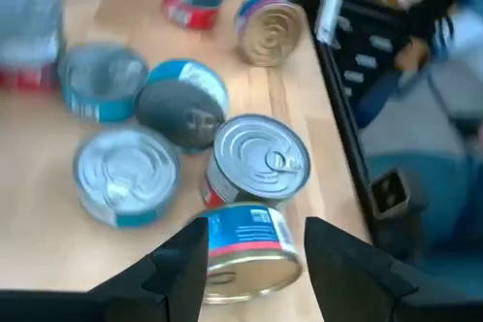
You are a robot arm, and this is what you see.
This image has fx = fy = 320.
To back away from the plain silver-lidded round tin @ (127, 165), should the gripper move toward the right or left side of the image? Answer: Right
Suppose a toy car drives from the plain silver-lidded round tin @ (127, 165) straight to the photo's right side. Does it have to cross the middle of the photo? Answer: Yes
